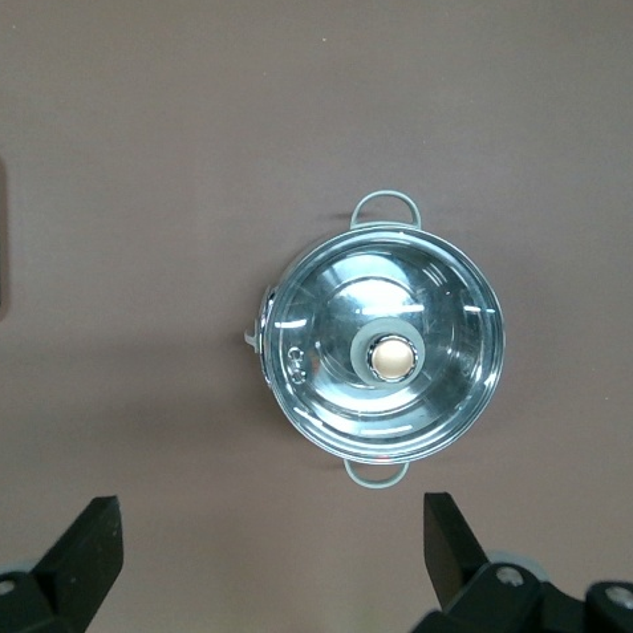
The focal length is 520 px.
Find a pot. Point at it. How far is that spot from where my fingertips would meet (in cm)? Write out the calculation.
Where the fingertips would meet: pixel (273, 503), depth ≈ 16.4 cm
Pot: pixel (382, 351), depth ≈ 45.9 cm
Ahead = object depth - fingertip depth = 45.9 - 16.4 = 29.5 cm
Right of the fingertips ≈ 7.8 cm
Down from the fingertips ≈ -2.9 cm
Distance = sqrt(ahead^2 + right^2 + down^2) = sqrt(29.5^2 + 7.8^2 + (-2.9)^2) = 30.7 cm
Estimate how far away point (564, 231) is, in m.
0.626
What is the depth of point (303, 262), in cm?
51.3
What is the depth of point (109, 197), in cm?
62.0
